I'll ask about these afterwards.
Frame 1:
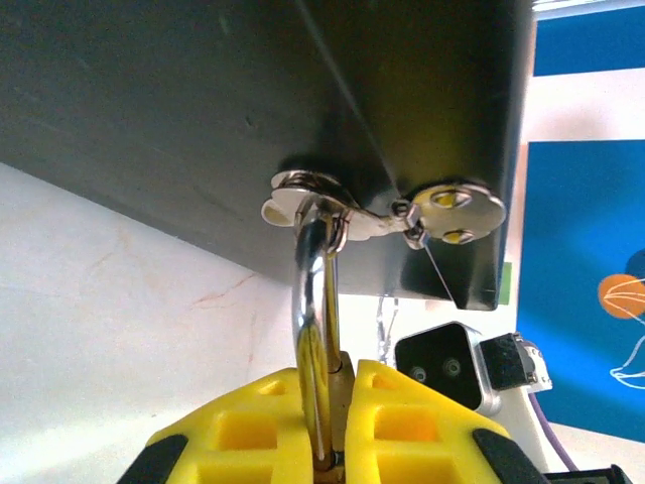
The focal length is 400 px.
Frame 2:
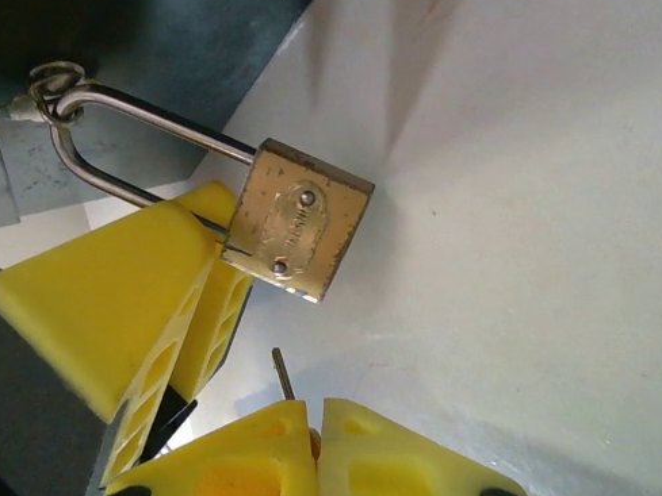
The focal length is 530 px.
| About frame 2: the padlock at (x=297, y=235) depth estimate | 11.1 centimetres |
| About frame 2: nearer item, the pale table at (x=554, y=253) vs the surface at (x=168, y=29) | The pale table at (x=554, y=253) |
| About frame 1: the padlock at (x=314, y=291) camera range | 6.2 centimetres |
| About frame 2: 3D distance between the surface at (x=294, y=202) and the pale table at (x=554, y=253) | 5.0 centimetres |
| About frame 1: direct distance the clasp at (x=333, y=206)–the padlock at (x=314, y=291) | 1.7 centimetres |
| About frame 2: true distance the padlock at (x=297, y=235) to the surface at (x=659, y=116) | 6.7 centimetres |
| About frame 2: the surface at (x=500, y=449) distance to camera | 10.8 centimetres |
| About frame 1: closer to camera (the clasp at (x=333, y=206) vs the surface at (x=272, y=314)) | The clasp at (x=333, y=206) |
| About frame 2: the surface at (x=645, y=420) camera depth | 7.9 centimetres |
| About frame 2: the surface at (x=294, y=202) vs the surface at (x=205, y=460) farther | The surface at (x=294, y=202) |
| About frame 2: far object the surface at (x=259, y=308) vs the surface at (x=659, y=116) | The surface at (x=259, y=308) |
